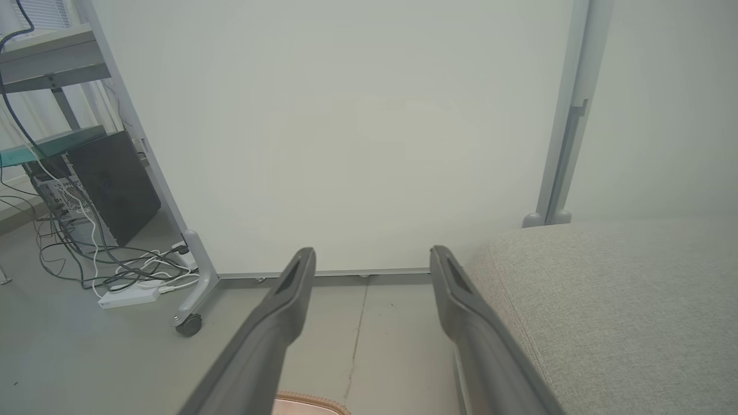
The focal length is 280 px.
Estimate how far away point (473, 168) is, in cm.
66.7
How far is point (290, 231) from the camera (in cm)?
79.1
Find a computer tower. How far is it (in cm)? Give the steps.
Position in the image: (98, 165)
Endpoints: (74, 147), (121, 245)
Span in pixels = sqrt((121 - 74)**2 + (245 - 147)**2) = 109 px
Actual span ~ 45.3 cm
Depth = focal length * actual span / span in pixels = 280 * 45.3 / 109 = 116.4 cm
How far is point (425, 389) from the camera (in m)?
0.592
